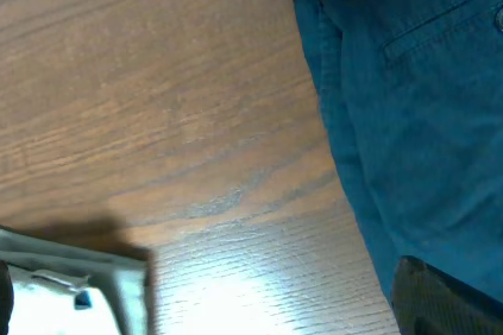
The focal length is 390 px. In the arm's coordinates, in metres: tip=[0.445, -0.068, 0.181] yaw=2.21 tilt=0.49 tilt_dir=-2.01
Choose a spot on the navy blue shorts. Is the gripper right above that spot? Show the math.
Navy blue shorts: pixel (441, 16)
Where the gripper would land: (264, 198)
Offset right in the image ≈ 0.107 m
Offset up in the image ≈ 0.117 m
Image right, in the arm's axes = (cos(yaw), sin(yaw)) = (cos(2.21), sin(2.21)) = (-0.597, 0.803)
Image up, in the arm's axes = (-sin(yaw), cos(yaw)) = (-0.803, -0.597)
Move = offset right × image right + offset up × image up = 0.107 × (-0.597, 0.803) + 0.117 × (-0.803, -0.597) = (-0.158, 0.016) m
Target = tip + move = (0.445, -0.068) + (-0.158, 0.016) = (0.287, -0.052) m
Length of the move = √((-0.158)² + 0.016²) = 0.159 m
Lined up (within 0.02 m)? 0.159 ≥ 0.02, so no
